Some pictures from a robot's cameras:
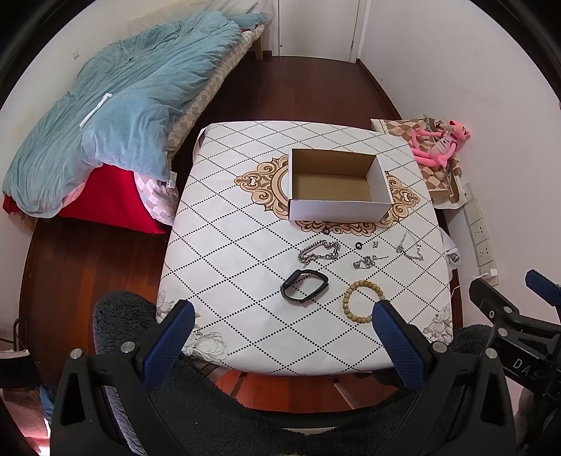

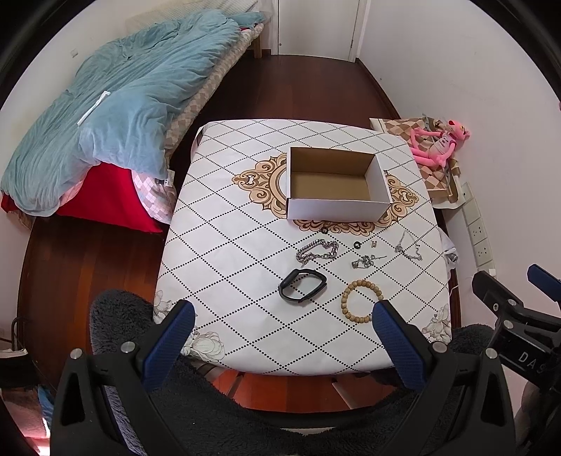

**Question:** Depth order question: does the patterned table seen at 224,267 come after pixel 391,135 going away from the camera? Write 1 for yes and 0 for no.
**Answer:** 0

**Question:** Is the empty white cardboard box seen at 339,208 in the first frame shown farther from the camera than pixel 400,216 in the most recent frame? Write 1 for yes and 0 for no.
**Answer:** 0

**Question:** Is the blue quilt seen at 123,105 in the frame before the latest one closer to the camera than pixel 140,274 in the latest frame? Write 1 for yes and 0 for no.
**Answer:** 1

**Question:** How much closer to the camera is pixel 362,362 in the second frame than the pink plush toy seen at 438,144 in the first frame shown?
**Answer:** 404 millimeters

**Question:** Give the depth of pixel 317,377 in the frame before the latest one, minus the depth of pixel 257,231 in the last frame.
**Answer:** 263 millimeters

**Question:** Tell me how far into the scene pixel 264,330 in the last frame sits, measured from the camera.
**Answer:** ~314 millimeters

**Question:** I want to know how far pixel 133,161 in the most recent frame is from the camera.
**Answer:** ~390 millimeters

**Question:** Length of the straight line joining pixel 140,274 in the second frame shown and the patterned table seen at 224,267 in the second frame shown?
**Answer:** ~713 millimeters

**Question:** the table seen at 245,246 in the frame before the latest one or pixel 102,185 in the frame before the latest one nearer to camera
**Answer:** the table seen at 245,246 in the frame before the latest one

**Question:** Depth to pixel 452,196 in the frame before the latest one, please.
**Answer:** ~714 millimeters

